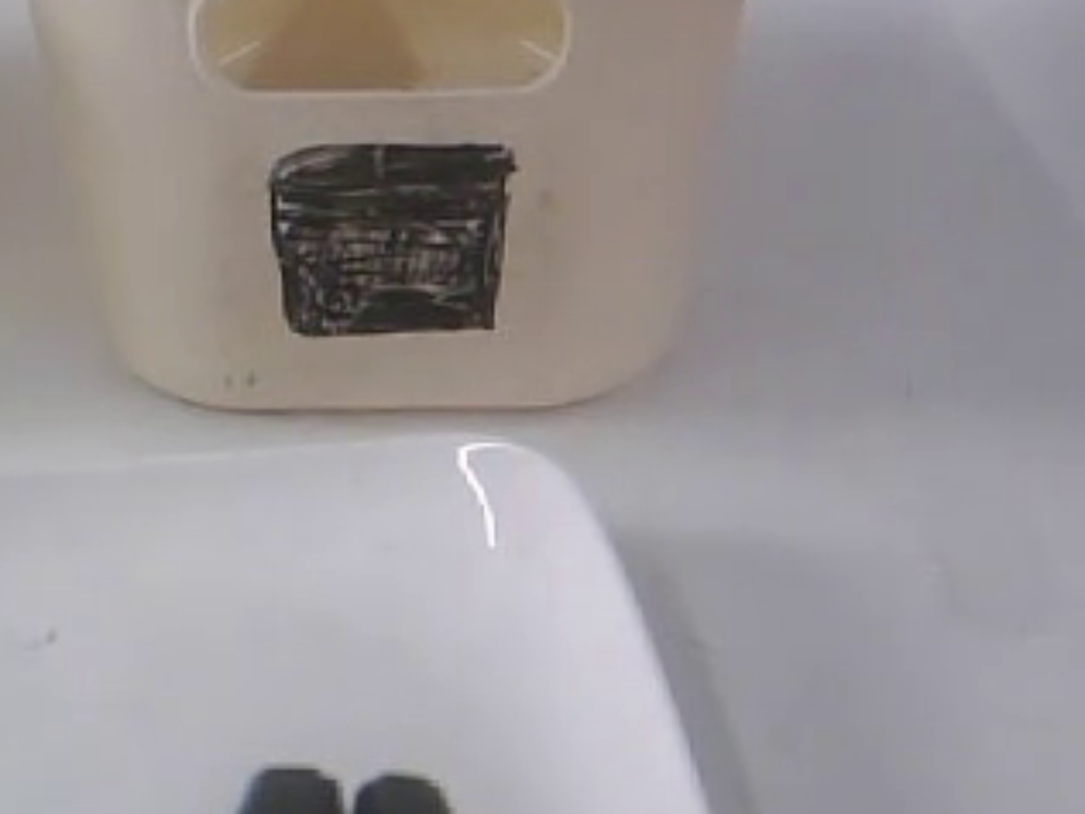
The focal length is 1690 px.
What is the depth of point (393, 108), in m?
0.370
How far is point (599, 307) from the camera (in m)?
0.419
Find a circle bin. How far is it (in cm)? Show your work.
Location: (434, 94)
Edges: (46, 44), (733, 44)
Apparent size = 733 - 46 = 687 px
Actual size ~ 15.2 cm
Distance = focal length * actual size / apparent size = 1690 * 15.2 / 687 = 37.4 cm
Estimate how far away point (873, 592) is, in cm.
38.4
